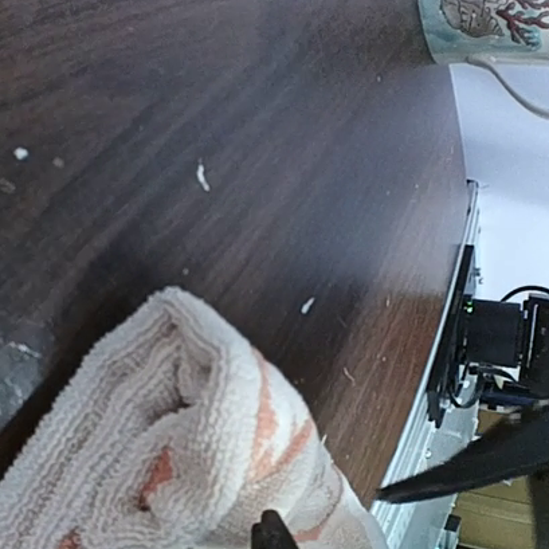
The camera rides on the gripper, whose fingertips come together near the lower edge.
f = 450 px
The gap from the gripper tips to the towel @ (x=175, y=436) is around 3.3 cm.
Along where the gripper points, the separation between its tips and the mug @ (x=524, y=12) is 23.1 cm.
The end effector points straight at the mug @ (x=524, y=12) after shifting 21.8 cm to the right and 17.7 cm up.
